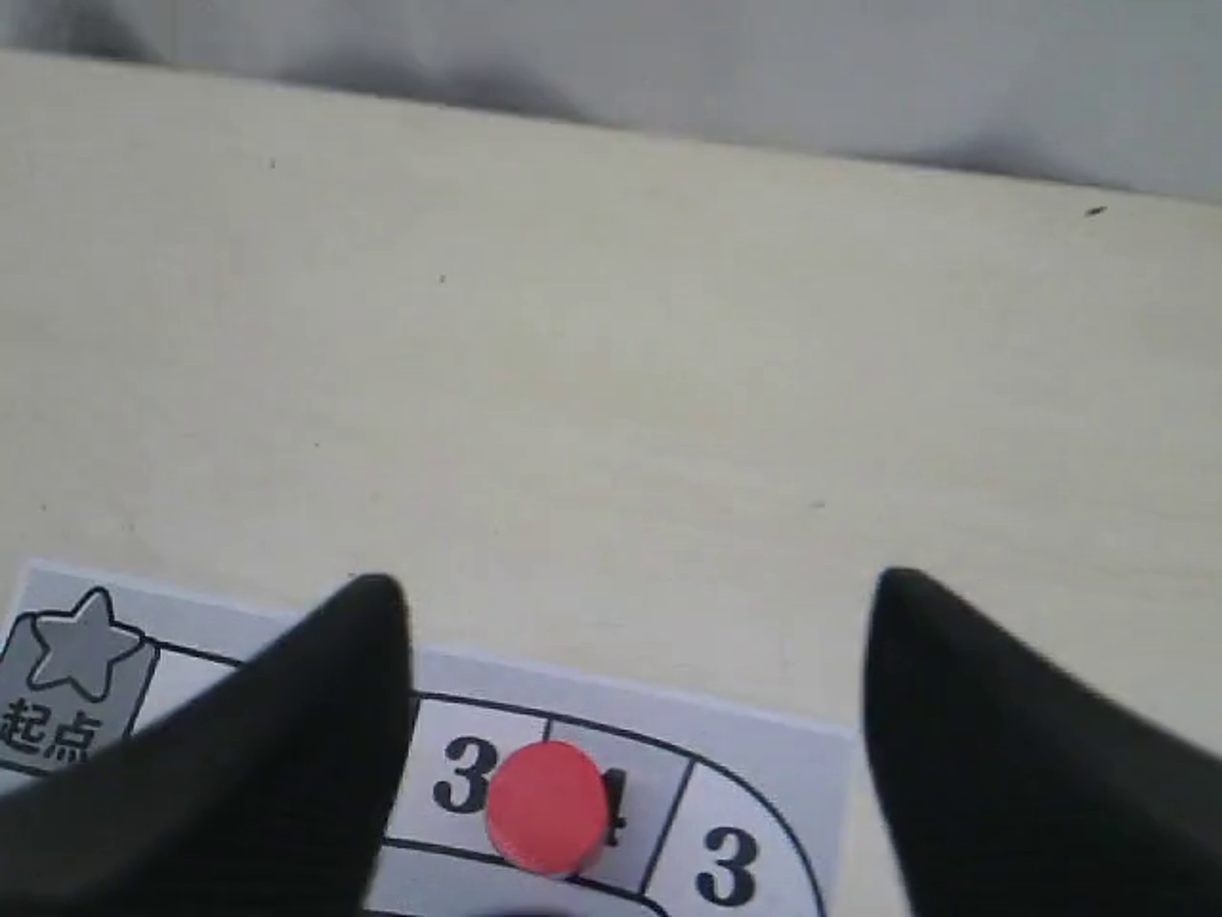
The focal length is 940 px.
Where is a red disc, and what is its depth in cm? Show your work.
Pixel: (548, 809)
Endpoints: (485, 809), (608, 809)
Size in the image = 608 - 485 = 123 px
True size ~ 3.3 cm
Depth = focal length * true size / size in the image = 940 * 3.3 / 123 = 25.2 cm
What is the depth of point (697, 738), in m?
0.310
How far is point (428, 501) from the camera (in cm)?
34.6
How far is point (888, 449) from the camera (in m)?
0.350
